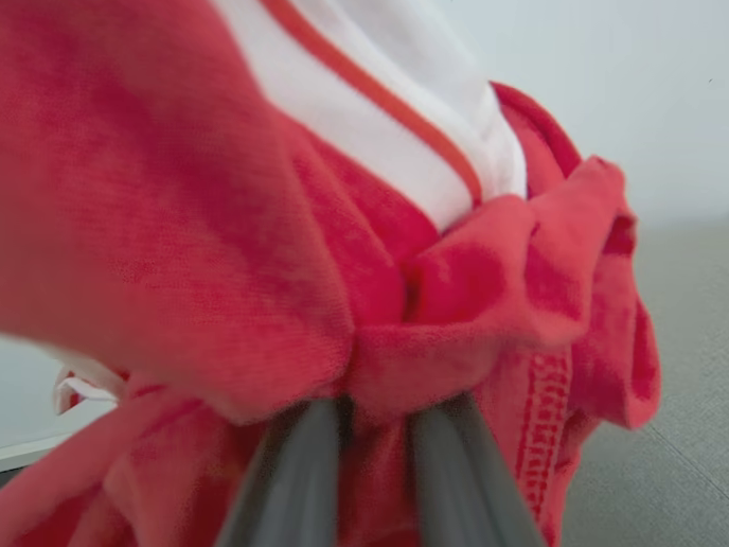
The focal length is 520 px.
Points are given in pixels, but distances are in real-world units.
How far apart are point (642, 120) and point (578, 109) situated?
160 mm

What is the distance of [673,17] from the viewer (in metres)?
0.724

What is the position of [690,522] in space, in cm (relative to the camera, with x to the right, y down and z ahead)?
(25.9, 19.8, 41.2)

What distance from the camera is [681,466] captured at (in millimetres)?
430

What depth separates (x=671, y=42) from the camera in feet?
2.459

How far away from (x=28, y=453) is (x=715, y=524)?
690mm

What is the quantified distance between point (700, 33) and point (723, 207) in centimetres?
48.7

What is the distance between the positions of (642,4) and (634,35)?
0.133 feet

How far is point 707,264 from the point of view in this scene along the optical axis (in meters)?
0.666

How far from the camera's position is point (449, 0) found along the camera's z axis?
0.548 metres

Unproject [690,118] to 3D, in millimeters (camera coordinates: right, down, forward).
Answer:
(560, -267, 878)

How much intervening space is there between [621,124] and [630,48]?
0.120 m

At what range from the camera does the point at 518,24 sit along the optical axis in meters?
0.608

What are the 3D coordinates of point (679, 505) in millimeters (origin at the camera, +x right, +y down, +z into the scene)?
(255, 188, 420)

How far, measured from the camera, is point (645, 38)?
719 mm

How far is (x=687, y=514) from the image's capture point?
1.363ft

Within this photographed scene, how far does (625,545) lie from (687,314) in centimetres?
24.9

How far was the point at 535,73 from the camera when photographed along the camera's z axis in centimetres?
66.2
